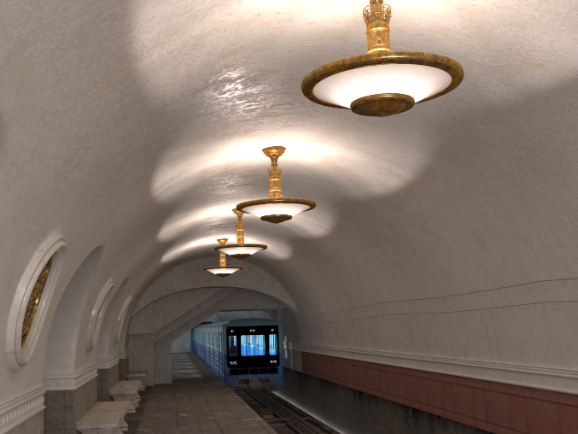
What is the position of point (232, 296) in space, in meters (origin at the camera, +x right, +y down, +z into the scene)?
(-1.95, 2.76, 26.06)

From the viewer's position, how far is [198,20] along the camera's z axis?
4.89 m

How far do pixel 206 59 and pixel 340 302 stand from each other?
41.9 ft

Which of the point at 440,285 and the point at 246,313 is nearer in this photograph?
the point at 440,285

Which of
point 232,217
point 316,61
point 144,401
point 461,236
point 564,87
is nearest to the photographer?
point 564,87

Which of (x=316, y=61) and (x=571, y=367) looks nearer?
(x=316, y=61)

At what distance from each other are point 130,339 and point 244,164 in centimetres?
1560

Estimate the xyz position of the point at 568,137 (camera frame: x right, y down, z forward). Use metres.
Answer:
(2.32, -0.66, 6.46)

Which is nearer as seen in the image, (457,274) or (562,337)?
(562,337)

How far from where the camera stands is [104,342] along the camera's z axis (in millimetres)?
16501

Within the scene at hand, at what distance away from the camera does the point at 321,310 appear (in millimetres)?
20359

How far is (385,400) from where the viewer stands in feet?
50.8

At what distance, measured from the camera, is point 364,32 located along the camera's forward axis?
233 inches

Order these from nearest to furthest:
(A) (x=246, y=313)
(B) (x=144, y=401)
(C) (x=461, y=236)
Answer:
(C) (x=461, y=236) < (B) (x=144, y=401) < (A) (x=246, y=313)

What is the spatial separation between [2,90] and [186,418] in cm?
1252

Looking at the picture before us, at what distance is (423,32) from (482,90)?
100 cm

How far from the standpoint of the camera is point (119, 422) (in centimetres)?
1083

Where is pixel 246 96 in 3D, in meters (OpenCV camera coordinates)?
(-0.41, -1.14, 7.15)

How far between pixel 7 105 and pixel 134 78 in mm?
1489

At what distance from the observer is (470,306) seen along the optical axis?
10525mm

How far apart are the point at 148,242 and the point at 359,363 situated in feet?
20.0

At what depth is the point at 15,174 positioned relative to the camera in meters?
4.53

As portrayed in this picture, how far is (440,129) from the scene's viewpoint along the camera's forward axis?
25.3 feet
